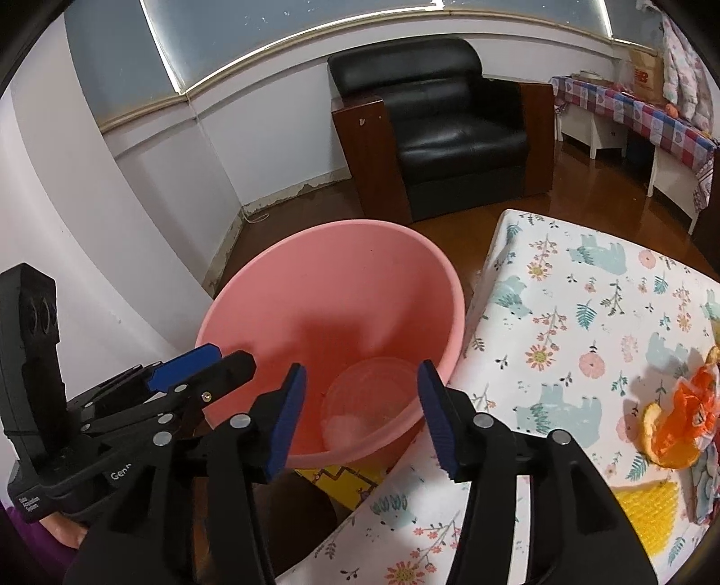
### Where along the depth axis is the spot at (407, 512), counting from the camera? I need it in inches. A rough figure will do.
~5 in

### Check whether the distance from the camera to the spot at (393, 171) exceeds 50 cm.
Yes

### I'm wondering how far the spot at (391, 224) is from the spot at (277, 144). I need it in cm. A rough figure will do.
~161 cm

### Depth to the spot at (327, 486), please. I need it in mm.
~314 mm

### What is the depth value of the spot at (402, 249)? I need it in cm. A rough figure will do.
~25 cm

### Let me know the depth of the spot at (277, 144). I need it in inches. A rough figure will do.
~58 in

